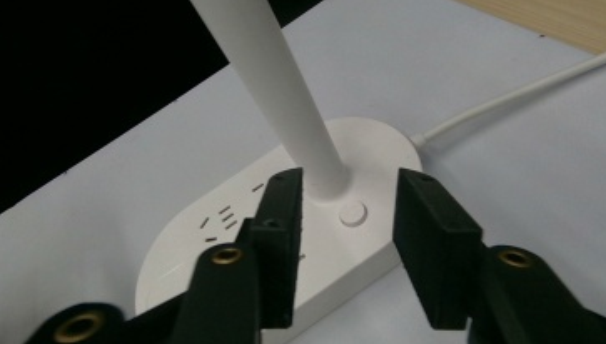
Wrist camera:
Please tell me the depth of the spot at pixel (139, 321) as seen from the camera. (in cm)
About 6.5 cm.

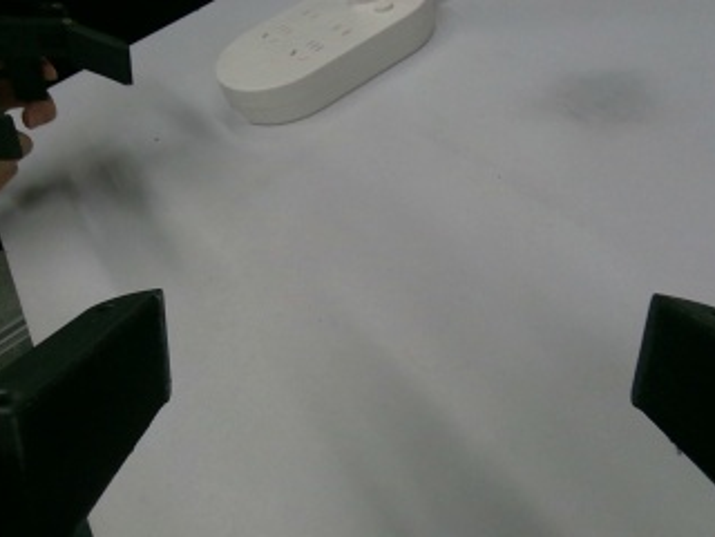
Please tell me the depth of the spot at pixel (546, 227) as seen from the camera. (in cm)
About 24.4 cm.

